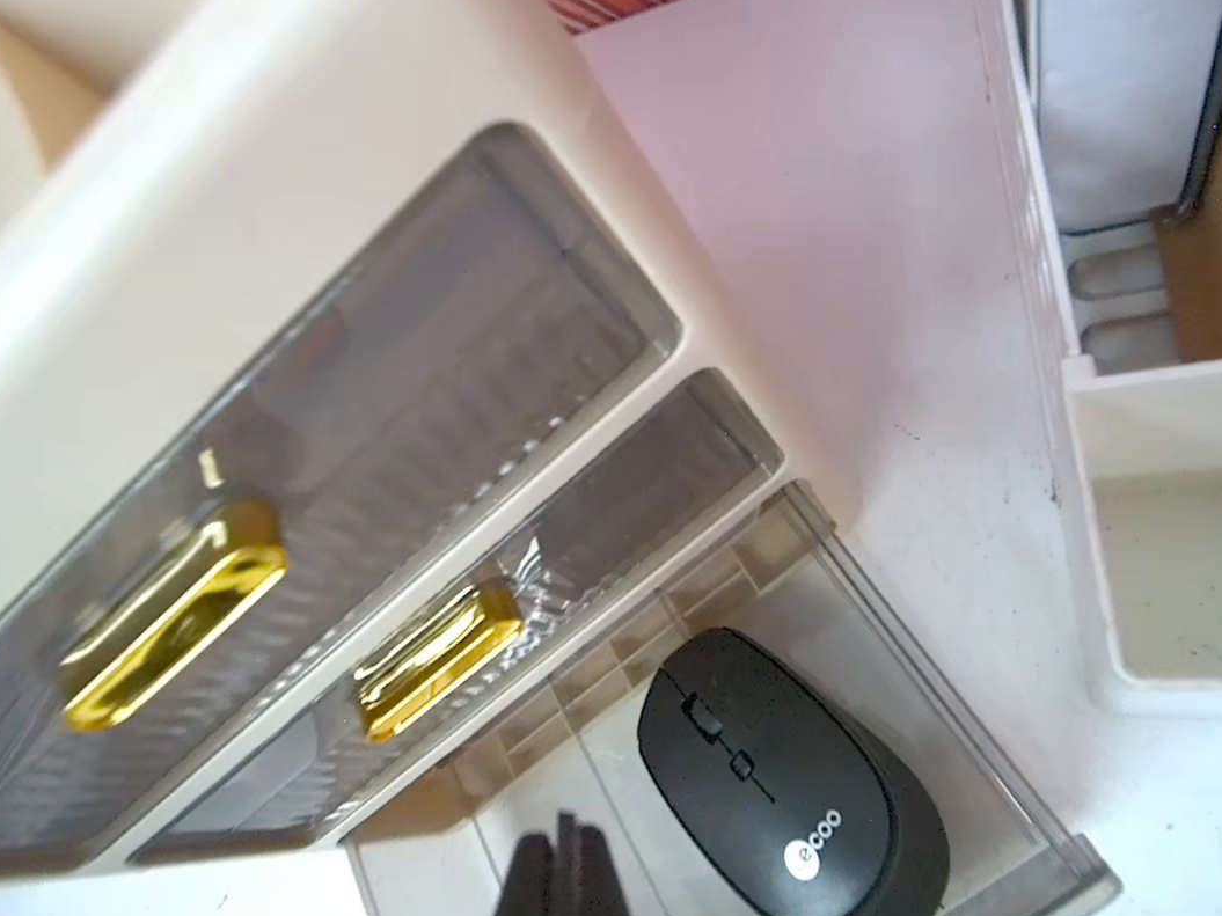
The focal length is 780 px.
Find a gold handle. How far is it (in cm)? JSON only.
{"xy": [221, 572], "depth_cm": 13.3}
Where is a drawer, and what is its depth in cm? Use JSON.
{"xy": [491, 322], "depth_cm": 13.0}
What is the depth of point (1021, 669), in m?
0.25
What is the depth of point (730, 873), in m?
0.24
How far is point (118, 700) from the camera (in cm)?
14.4
